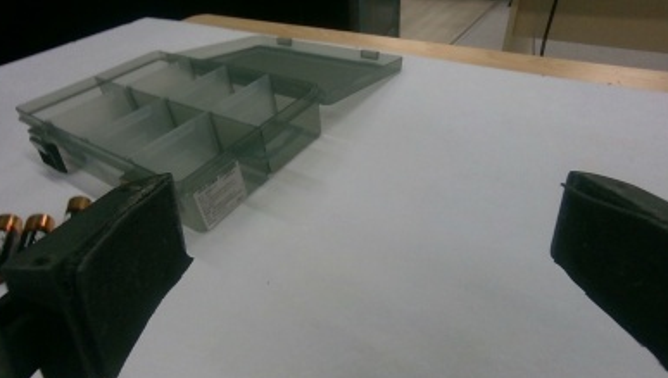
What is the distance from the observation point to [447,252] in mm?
198

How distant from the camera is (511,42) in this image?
1430 mm

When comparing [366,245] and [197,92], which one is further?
[197,92]

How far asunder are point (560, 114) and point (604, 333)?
19.2 cm

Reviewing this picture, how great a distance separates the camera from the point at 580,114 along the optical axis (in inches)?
11.41

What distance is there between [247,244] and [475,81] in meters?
0.262

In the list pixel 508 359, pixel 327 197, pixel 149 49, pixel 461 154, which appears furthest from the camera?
pixel 149 49

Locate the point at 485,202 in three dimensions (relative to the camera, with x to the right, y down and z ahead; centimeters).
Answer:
(9.2, 0.8, 22.4)

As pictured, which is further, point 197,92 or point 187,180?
point 197,92

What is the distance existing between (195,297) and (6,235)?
0.426 ft

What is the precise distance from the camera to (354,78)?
37.0 cm

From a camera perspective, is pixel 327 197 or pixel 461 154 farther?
pixel 461 154

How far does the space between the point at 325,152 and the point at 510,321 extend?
0.552ft

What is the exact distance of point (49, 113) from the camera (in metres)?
0.300

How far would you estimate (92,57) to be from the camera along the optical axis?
50.9cm

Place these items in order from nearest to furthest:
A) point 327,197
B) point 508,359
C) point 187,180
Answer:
point 508,359, point 187,180, point 327,197

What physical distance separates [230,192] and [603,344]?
0.661ft

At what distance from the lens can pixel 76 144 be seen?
247 millimetres

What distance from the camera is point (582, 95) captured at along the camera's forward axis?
311 millimetres

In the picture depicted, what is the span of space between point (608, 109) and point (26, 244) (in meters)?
0.408

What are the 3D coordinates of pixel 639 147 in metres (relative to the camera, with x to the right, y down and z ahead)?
(0.207, -0.028, 0.249)

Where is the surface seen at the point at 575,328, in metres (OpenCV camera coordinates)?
(0.104, 0.060, 0.158)

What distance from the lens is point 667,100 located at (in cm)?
29.1
